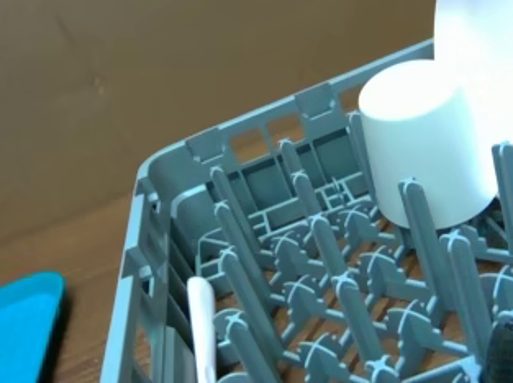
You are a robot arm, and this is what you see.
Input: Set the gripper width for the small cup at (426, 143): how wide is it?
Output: Close to 2.6 inches.
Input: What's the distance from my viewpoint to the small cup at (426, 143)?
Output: Somewhere near 11.6 inches.
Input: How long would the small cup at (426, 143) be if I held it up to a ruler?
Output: It's about 4.0 inches long.
